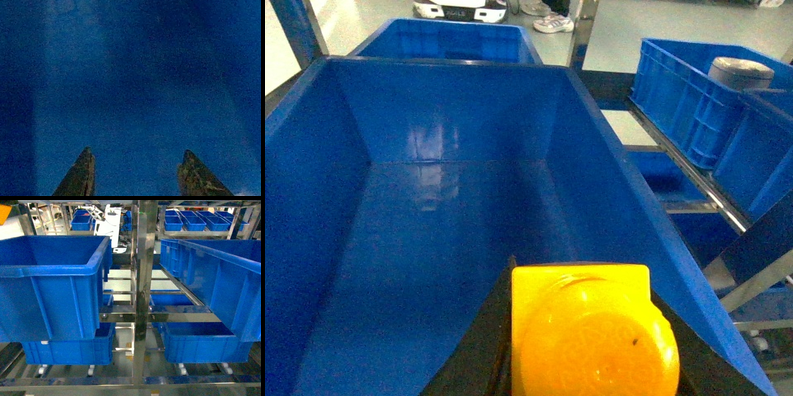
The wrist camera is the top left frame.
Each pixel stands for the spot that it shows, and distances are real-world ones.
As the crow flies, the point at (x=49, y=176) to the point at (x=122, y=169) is 7.5 centimetres.
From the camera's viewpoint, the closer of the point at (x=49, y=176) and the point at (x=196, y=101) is the point at (x=49, y=176).
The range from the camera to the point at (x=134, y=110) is 36.1 centimetres.
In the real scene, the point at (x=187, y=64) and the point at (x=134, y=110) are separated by 10.4 centimetres, point to point.
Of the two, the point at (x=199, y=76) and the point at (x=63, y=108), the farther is the point at (x=199, y=76).
